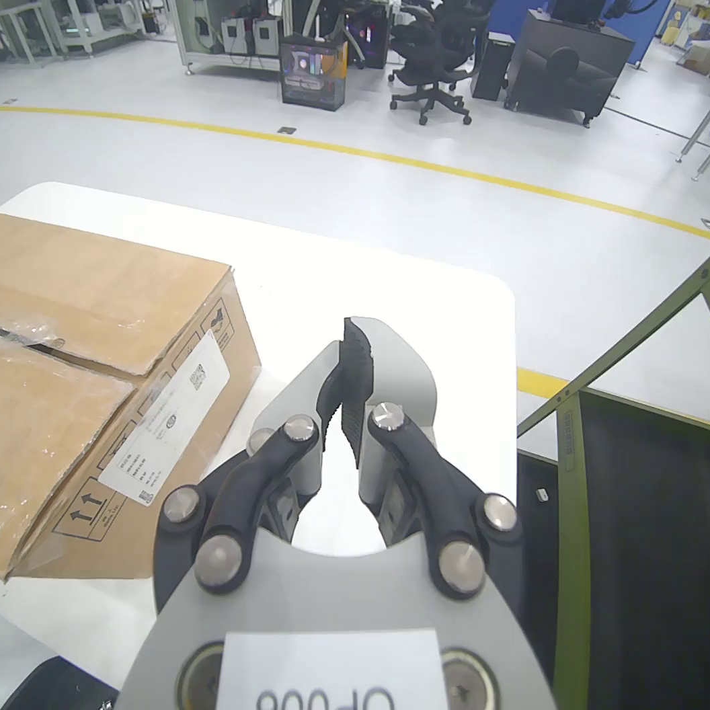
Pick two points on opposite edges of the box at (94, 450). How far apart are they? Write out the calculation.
Physical size ≈ 27.4 cm
Endpoints: (94, 234), (94, 577)
Size in the image = 577 - 234 = 343 px
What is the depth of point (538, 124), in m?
2.644
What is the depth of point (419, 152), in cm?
215.8
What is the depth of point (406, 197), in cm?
182.4
